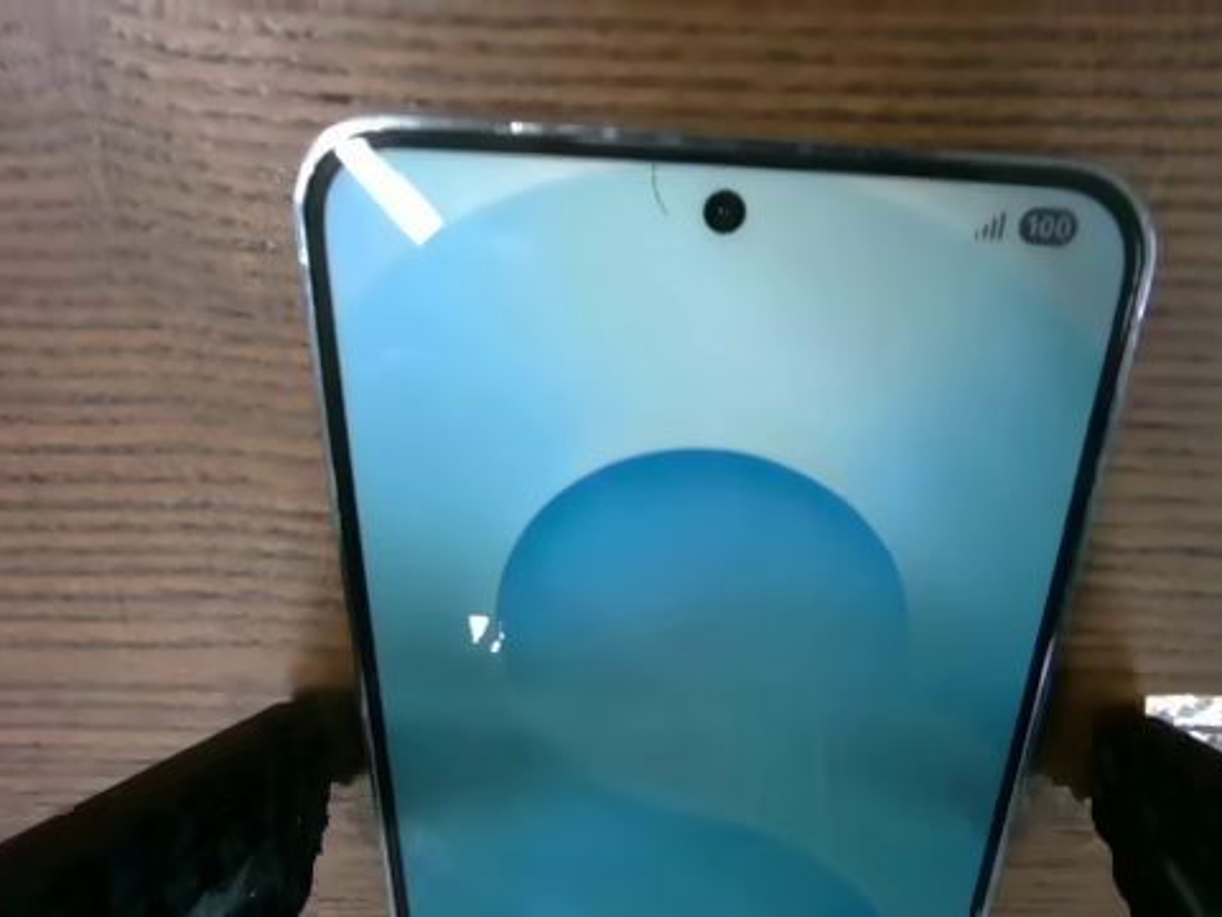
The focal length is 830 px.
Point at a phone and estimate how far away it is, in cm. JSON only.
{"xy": [721, 368], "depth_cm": 7.6}
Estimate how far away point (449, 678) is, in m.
0.088
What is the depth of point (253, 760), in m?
0.080
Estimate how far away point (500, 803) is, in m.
0.094
